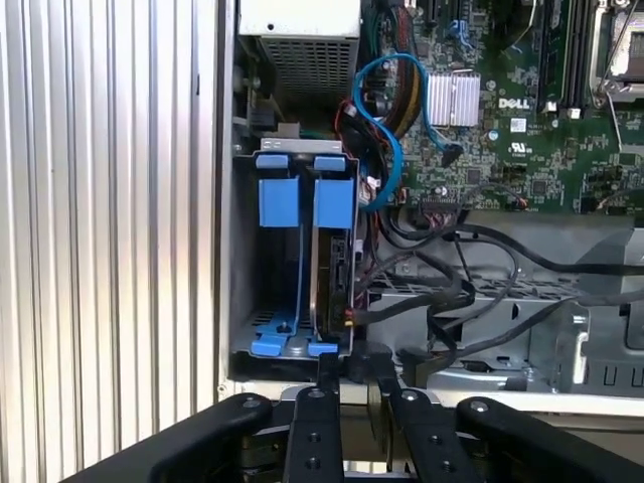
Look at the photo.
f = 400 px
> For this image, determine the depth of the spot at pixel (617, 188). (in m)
0.331 meters.
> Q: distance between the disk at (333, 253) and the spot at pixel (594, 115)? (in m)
0.277 meters.
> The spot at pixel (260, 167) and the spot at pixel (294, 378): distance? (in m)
0.117 meters.
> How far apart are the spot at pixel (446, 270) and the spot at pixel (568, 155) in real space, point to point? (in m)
0.144 meters.
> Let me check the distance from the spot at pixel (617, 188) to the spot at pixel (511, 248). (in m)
0.096 meters.
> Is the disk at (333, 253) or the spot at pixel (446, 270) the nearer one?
The disk at (333, 253).
